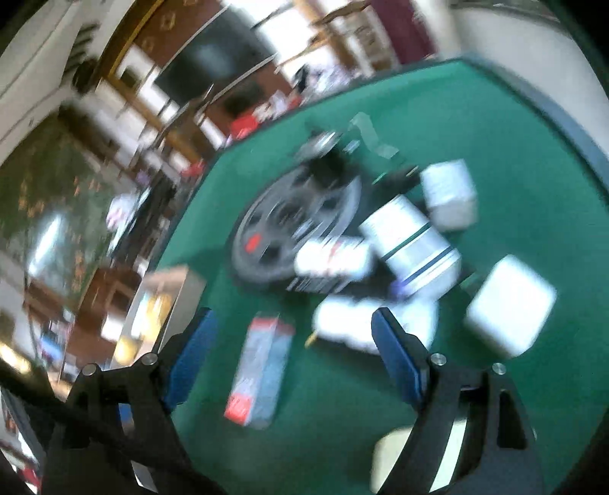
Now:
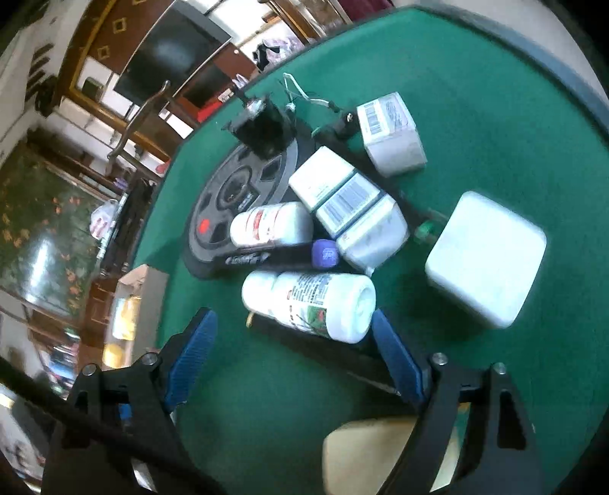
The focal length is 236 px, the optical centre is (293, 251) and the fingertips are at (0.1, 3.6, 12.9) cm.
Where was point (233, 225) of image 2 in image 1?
[300, 254]
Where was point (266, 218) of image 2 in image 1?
[341, 254]
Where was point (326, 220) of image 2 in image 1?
[398, 267]
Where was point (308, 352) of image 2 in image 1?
[368, 367]
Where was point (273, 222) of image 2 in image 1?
[348, 259]
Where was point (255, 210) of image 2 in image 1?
[326, 244]
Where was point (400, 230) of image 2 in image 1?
[450, 280]
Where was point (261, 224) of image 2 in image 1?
[333, 260]
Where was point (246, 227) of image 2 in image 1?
[319, 260]
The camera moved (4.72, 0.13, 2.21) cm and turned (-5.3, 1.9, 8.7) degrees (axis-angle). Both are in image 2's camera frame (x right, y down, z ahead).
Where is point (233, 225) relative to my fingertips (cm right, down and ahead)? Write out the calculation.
Same point in image 1: (300, 254)
Lens distortion: small
With the camera's turn undone = (300, 254) rotated by (5.3, -1.9, -8.7) degrees = (291, 232)
Parallax in x = 291 − 233 = 58 px
Pixels from centre = 291 − 293 = -2 px
Depth = (focal length × move right − pixels from centre × move ahead) / parallax = (236 × 4.72 − (-2) × 2.21) / 58 = (1113.92 − (-4.42)) / 58 = 1118.34 / 58 = 19.3 cm
Right of the camera ≈ -5.1 cm
Down from the camera ≈ -2.2 cm
Offset = (right, down, depth) − fingertips = (-5.1, -2.2, 19.3) − (0.1, 3.6, 12.9) = (-5.2, -5.8, 6.4) cm
Is that point where the fingertips would close? no
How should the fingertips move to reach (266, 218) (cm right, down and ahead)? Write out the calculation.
Same point in image 1: (341, 254)
Lens distortion: small
With the camera's turn undone = (341, 254) rotated by (5.3, -1.9, -8.7) degrees = (331, 226)
Parallax in x = 331 − 266 = 65 px
Pixels from centre = 331 − 293 = 38 px
Depth = (focal length × move right − pixels from centre × move ahead) / parallax = (236 × 4.72 − 38 × 2.21) / 65 = (1113.92 − 83.98) / 65 = 1029.94 / 65 = 15.8 cm
Right of the camera = (x − centre x) × depth / focal length = (266 − 293) × 15.8 / 236 = -1.8 cm
Down from the camera = (y − centre y) × depth / focal length = (218 − 251) × 15.8 / 236 = -2.2 cm
Offset = (right, down, depth) − fingertips = (-1.8, -2.2, 15.8) − (0.1, 3.6, 12.9) = (-1.9, -5.8, 2.9) cm
Is that point where the fingertips would close? no
